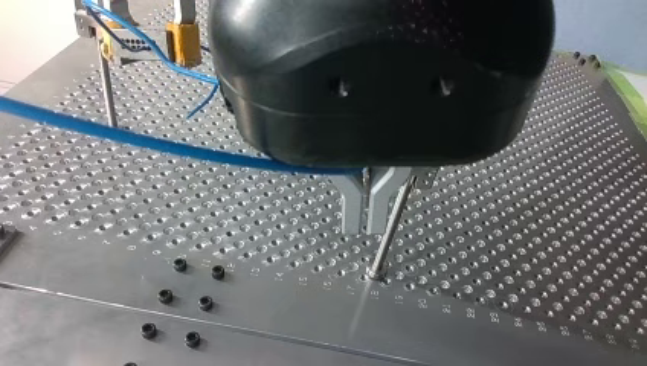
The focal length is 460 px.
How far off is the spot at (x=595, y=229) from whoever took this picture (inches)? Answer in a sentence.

The camera depth at the spot at (x=595, y=229) is 19.4 inches.

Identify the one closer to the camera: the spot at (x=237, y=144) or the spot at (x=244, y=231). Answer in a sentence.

Comparing how far the spot at (x=237, y=144) and the spot at (x=244, y=231) are from the camera, the nearer is the spot at (x=244, y=231).

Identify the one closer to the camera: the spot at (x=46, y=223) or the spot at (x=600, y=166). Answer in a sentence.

The nearer to the camera, of the spot at (x=46, y=223) and the spot at (x=600, y=166), is the spot at (x=46, y=223).

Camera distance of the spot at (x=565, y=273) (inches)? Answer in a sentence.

The camera is separated from the spot at (x=565, y=273) by 17.1 inches.

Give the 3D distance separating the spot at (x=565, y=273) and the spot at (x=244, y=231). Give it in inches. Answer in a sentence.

The spot at (x=565, y=273) and the spot at (x=244, y=231) are 11.8 inches apart.

